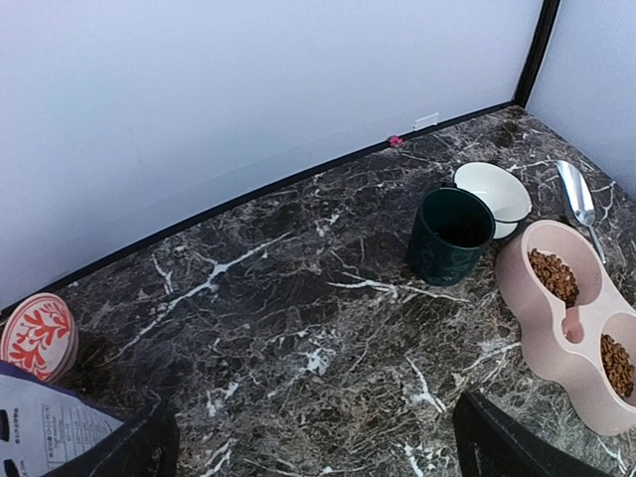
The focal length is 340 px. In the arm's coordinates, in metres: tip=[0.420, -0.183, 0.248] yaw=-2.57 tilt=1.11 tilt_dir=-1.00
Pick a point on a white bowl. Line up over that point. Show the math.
White bowl: pixel (493, 184)
Going straight down, the gripper lands at: (317, 459)
Gap right in the image ≈ 0.248 m
Gap up in the image ≈ 0.309 m
Image right, in the arm's axes = (cos(yaw), sin(yaw)) = (cos(-2.57), sin(-2.57)) = (-0.841, -0.541)
Image up, in the arm's axes = (-sin(yaw), cos(yaw)) = (0.541, -0.841)
Move = gap right × image right + gap up × image up = 0.248 × (-0.841, -0.541) + 0.309 × (0.541, -0.841) = (-0.041, -0.394) m
Target = tip + move = (0.420, -0.183) + (-0.041, -0.394) = (0.379, -0.577) m
Distance to move = √((-0.041)² + (-0.394)²) = 0.396 m
Lined up already (within 0.02 m)? 0.396 ≥ 0.02, so no
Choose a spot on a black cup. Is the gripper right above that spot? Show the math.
Black cup: pixel (453, 229)
Going straight down, the gripper lands at: (317, 459)
Gap right in the image ≈ 0.169 m
Gap up in the image ≈ 0.240 m
Image right, in the arm's axes = (cos(yaw), sin(yaw)) = (cos(-2.57), sin(-2.57)) = (-0.841, -0.541)
Image up, in the arm's axes = (-sin(yaw), cos(yaw)) = (0.541, -0.841)
Move = gap right × image right + gap up × image up = 0.169 × (-0.841, -0.541) + 0.240 × (0.541, -0.841) = (-0.012, -0.293) m
Target = tip + move = (0.420, -0.183) + (-0.012, -0.293) = (0.408, -0.476) m
Distance to move = √((-0.012)² + (-0.293)²) = 0.293 m
Lined up (within 0.02 m)? 0.293 ≥ 0.02, so no
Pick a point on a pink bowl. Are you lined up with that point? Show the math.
Pink bowl: pixel (559, 337)
Going straight down, the gripper lands at: (317, 459)
Gap right in the image ≈ 0.257 m
Gap up in the image ≈ 0.083 m
Image right, in the arm's axes = (cos(yaw), sin(yaw)) = (cos(-2.57), sin(-2.57)) = (-0.841, -0.541)
Image up, in the arm's axes = (-sin(yaw), cos(yaw)) = (0.541, -0.841)
Move = gap right × image right + gap up × image up = 0.257 × (-0.841, -0.541) + 0.083 × (0.541, -0.841) = (-0.171, -0.209) m
Target = tip + move = (0.420, -0.183) + (-0.171, -0.209) = (0.249, -0.392) m
Distance to move = √((-0.171)² + (-0.209)²) = 0.270 m
Lined up (within 0.02 m)? 0.270 ≥ 0.02, so no
